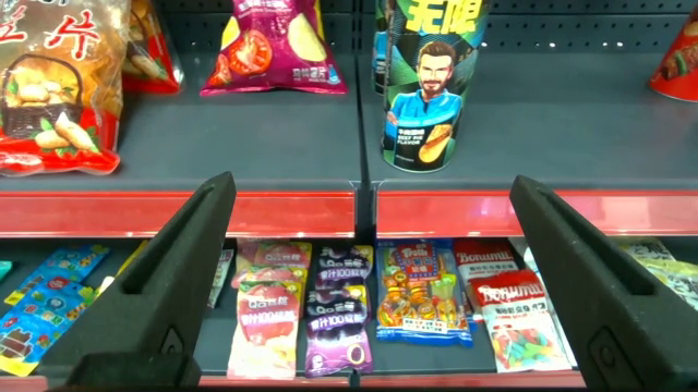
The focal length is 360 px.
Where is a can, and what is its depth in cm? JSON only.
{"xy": [434, 26], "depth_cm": 22.6}
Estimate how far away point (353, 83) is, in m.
0.435
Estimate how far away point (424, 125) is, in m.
0.273
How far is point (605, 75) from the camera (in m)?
0.456
